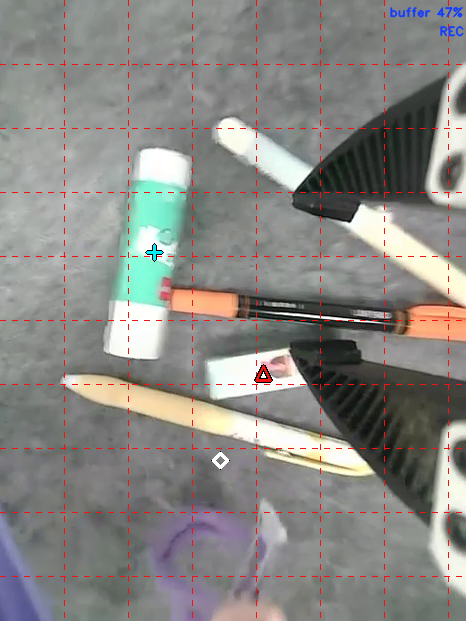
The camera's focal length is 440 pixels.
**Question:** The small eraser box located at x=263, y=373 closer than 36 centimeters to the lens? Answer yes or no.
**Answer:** yes

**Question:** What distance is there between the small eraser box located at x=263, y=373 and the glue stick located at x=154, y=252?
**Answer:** around 6.4 centimeters

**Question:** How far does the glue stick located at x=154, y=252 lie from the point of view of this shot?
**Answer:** around 17.2 centimeters

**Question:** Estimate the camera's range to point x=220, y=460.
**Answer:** around 19.4 centimeters

